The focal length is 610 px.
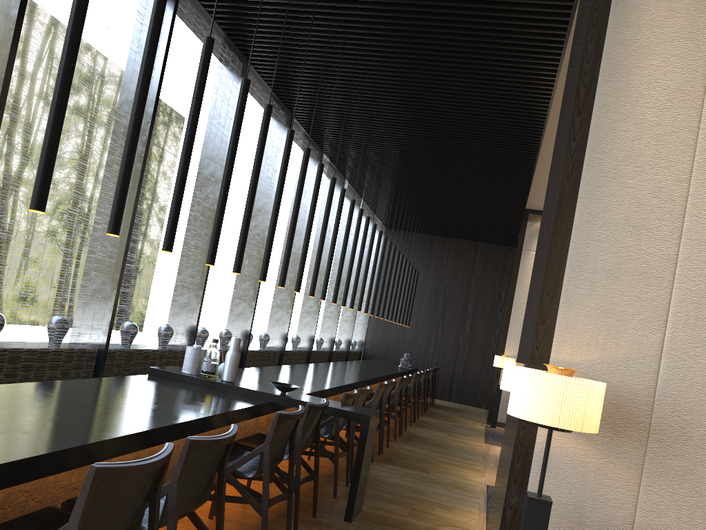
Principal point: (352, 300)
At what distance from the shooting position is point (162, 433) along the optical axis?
3.01 meters

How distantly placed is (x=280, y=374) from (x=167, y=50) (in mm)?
3355

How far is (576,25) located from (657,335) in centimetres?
229

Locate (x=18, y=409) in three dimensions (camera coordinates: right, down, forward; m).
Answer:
(-1.54, 0.50, 2.80)

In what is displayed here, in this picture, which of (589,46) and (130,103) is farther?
(130,103)

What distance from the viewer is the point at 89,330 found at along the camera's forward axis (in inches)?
198

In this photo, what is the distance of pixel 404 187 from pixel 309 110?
339cm

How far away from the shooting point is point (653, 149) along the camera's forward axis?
9.46ft

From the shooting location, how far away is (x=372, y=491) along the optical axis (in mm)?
5246

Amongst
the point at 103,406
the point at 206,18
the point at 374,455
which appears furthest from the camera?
the point at 374,455

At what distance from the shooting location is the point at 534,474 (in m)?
2.88

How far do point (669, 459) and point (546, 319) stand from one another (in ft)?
2.70

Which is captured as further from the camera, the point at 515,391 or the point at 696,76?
the point at 696,76

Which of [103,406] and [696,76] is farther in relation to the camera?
[103,406]

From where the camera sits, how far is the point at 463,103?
6599 millimetres

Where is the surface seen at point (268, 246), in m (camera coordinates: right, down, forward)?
(-0.68, -0.44, 4.93)

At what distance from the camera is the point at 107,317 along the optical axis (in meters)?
5.01

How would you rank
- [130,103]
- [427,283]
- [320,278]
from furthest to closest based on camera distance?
[427,283], [320,278], [130,103]

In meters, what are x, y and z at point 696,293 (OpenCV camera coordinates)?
(1.57, -0.03, 2.79)

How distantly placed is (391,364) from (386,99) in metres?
7.49

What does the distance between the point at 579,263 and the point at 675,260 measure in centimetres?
42

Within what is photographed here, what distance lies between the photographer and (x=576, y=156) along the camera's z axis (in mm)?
2952

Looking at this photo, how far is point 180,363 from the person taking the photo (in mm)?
6417
